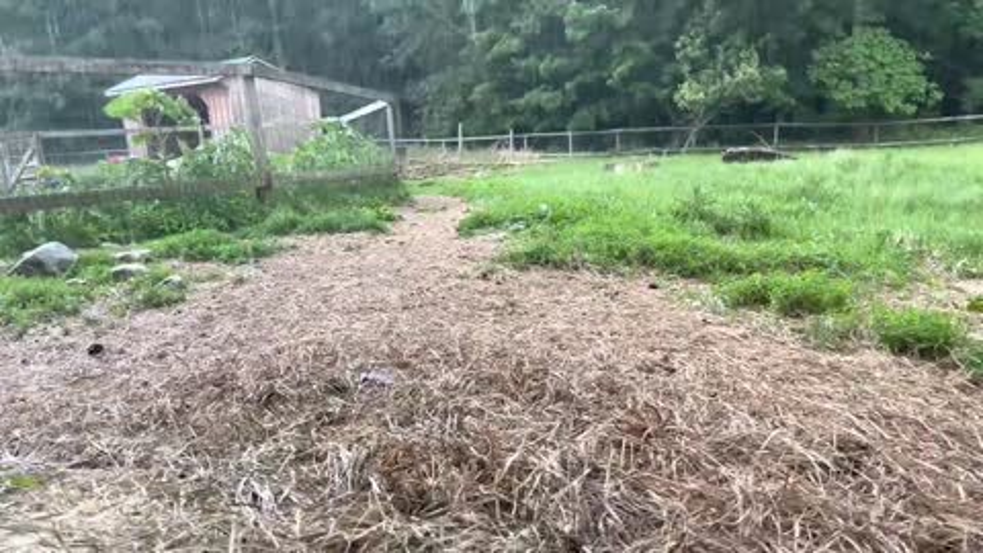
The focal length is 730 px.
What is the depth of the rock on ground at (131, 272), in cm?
489.8
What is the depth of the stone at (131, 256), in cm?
556.1
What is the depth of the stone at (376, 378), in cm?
262.5
